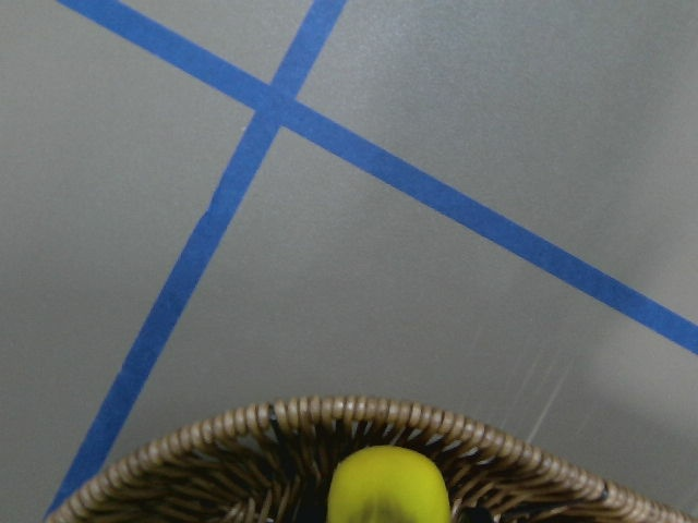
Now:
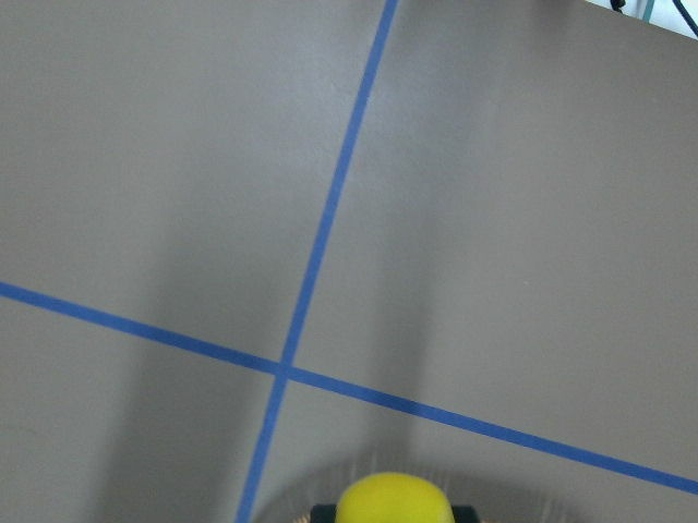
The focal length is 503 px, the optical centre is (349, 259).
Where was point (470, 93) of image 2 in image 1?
out of view
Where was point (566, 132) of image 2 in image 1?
out of view
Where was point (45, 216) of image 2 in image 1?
out of view
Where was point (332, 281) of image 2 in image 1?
out of view
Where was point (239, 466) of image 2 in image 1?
[127, 272]
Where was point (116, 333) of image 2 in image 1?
out of view
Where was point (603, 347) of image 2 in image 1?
out of view
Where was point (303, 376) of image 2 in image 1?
[300, 115]
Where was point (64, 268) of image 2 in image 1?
out of view
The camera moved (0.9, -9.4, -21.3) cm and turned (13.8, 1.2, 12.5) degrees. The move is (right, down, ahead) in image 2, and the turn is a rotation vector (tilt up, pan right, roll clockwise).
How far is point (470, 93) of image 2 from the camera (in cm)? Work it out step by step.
Same point in image 1: out of view, so can't triangulate
Estimated depth: about 44.6 cm
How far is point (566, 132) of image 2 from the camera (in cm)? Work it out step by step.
Same point in image 1: out of view, so can't triangulate
Estimated depth: about 44.8 cm
